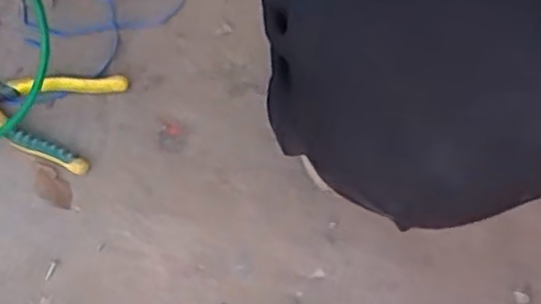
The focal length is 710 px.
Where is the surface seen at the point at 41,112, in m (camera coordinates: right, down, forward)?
(-0.215, -0.038, 0.649)

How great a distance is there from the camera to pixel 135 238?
58.1 centimetres

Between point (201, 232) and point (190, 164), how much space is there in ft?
0.240

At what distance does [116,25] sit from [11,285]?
309mm

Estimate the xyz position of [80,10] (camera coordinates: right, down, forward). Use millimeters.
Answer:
(-208, -155, 766)

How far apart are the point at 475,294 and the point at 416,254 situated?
0.051m

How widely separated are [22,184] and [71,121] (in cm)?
7.5

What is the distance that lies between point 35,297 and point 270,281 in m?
0.187

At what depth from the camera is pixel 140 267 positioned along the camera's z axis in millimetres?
563

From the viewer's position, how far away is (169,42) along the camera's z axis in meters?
0.722

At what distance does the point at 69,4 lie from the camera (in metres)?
0.771

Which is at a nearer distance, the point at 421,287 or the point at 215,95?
the point at 421,287

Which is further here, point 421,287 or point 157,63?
point 157,63

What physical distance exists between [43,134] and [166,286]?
19.8 centimetres

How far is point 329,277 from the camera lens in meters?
0.554

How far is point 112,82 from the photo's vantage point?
66.8cm

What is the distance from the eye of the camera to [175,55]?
0.712 meters

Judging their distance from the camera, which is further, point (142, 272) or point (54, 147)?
point (54, 147)

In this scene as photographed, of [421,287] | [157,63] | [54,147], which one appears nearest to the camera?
[421,287]

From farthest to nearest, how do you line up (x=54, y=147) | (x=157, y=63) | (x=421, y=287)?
(x=157, y=63)
(x=54, y=147)
(x=421, y=287)

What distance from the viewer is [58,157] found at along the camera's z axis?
0.621 meters

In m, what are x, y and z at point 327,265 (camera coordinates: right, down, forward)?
(0.043, 0.088, 0.560)

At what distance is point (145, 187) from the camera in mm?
614
